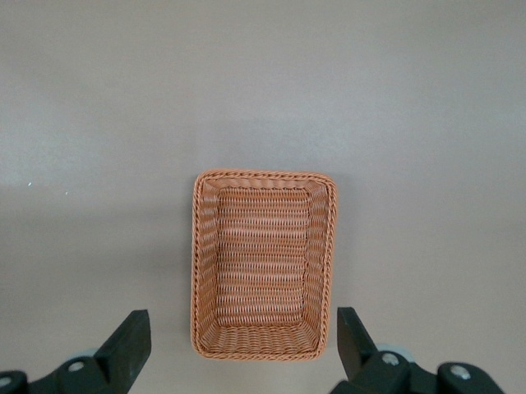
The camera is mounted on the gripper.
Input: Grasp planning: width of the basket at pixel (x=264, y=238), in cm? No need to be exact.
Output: 24 centimetres
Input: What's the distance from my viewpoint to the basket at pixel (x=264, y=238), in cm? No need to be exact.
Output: 60 centimetres
